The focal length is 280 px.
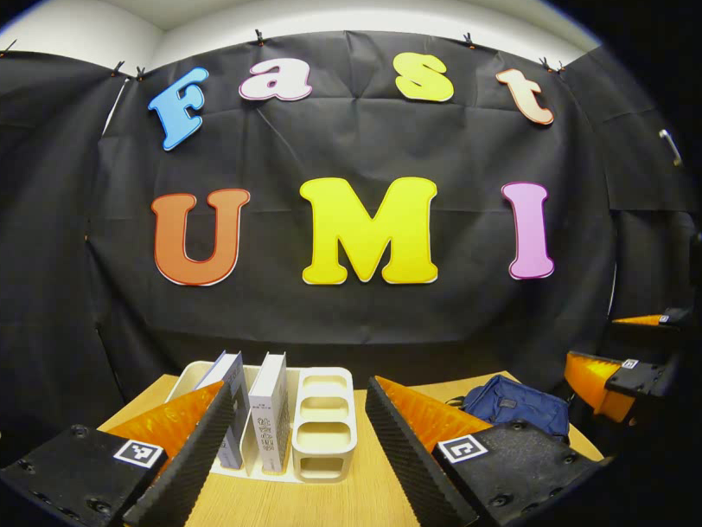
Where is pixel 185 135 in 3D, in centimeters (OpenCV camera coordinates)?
(-43.6, -41.1, 57.4)

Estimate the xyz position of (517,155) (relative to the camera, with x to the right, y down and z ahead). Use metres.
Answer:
(0.461, -0.321, 0.578)

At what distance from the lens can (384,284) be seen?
2.033 feet

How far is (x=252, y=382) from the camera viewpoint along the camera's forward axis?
454 mm

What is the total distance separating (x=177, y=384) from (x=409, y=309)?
1.745 ft

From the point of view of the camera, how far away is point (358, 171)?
595 millimetres

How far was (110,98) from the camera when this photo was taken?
0.496 m

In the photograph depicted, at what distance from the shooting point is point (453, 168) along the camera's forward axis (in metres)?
0.608

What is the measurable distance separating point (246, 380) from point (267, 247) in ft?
1.104

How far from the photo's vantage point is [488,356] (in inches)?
26.07

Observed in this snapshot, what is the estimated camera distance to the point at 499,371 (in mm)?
675

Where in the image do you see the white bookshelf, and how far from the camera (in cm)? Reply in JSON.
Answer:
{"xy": [324, 424], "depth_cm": 35.0}

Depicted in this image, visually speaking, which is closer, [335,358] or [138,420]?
[138,420]

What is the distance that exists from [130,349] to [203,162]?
67.0 centimetres

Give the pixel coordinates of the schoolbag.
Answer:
(517, 404)

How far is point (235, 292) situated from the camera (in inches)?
23.76

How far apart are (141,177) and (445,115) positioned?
2.822 feet

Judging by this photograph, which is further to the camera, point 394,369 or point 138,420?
point 394,369
